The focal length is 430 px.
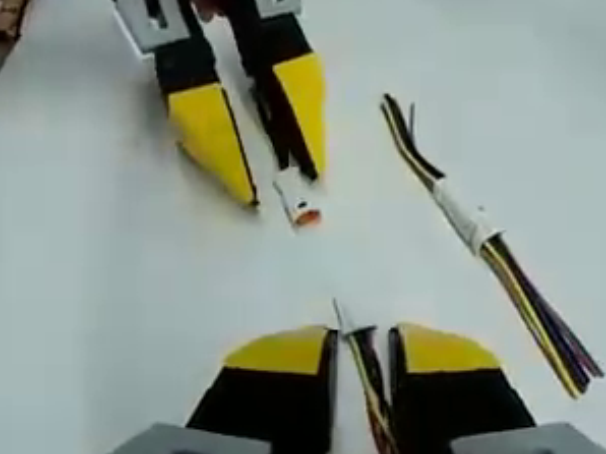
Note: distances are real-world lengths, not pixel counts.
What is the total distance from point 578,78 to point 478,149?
0.12 metres

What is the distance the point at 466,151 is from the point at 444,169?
0.061 feet

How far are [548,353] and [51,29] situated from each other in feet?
1.34

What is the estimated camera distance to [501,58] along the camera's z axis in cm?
24.7

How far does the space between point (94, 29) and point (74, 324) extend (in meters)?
0.26

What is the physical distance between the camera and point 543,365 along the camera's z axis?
0.402 feet

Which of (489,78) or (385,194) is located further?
(489,78)

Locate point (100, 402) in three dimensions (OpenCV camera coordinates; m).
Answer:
(-0.066, 0.059, 0.121)

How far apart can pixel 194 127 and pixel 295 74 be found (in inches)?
1.87

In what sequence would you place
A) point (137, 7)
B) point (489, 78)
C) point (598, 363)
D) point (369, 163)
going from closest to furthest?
1. point (598, 363)
2. point (137, 7)
3. point (369, 163)
4. point (489, 78)

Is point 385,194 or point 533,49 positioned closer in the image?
point 385,194

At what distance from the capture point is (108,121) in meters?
0.21

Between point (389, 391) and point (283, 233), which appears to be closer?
point (389, 391)

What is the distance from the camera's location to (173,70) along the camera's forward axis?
0.505ft

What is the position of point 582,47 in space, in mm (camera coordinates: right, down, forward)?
(218, -132, 262)

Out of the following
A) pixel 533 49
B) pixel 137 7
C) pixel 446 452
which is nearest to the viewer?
pixel 446 452

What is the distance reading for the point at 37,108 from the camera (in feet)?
0.73

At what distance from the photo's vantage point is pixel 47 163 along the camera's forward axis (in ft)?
0.63

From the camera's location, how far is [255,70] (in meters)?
0.18

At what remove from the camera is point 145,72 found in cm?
24.3

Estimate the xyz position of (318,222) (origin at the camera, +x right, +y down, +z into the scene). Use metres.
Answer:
(0.006, -0.002, 0.167)

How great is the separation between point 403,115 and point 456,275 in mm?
97

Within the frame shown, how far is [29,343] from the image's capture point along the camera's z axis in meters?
0.13
